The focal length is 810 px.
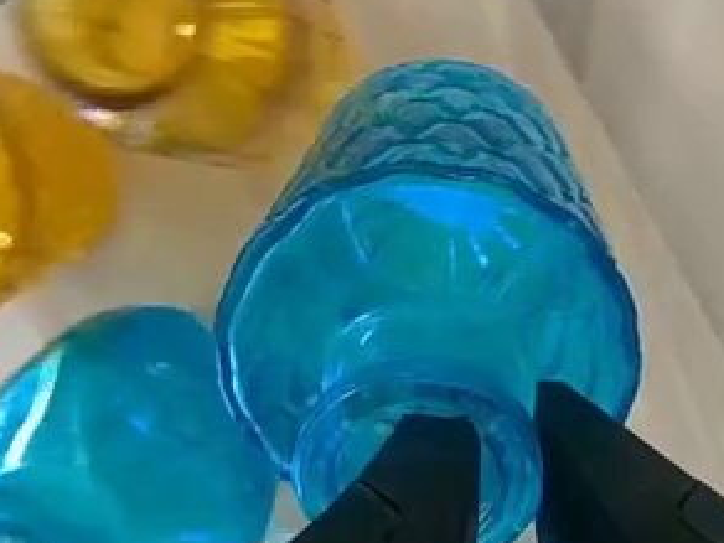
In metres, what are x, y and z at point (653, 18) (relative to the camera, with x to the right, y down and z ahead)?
(0.108, -0.093, 0.288)

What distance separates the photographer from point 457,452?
3.18 inches

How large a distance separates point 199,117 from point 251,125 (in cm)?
2.1

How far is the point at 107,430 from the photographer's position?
183 millimetres

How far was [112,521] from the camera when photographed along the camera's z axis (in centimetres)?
17.1

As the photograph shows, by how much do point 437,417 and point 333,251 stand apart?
0.030 m

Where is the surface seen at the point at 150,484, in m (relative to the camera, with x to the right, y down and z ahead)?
(-0.045, 0.046, 0.178)

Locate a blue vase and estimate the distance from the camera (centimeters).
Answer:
(430,326), 10.3 centimeters

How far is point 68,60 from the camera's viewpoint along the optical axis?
15.3 centimetres

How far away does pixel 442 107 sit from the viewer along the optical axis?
14.1 cm

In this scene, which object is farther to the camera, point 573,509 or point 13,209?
point 13,209

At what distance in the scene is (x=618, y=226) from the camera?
0.258 m

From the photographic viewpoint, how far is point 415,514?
6.7 cm

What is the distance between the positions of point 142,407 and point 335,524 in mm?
132

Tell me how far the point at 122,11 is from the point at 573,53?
18.9 centimetres

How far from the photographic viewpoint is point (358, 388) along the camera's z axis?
9.7 centimetres

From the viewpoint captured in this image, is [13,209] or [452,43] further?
[452,43]

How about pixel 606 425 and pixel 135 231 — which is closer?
pixel 606 425
